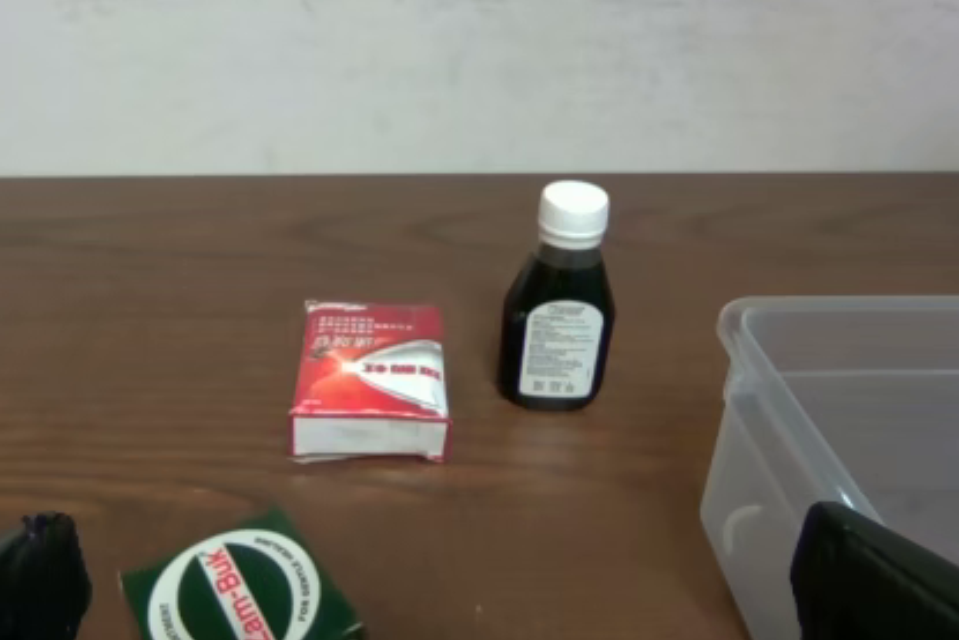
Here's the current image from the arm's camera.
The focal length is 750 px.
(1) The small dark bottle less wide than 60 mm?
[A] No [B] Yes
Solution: B
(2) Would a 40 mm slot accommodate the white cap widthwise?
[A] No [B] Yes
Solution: B
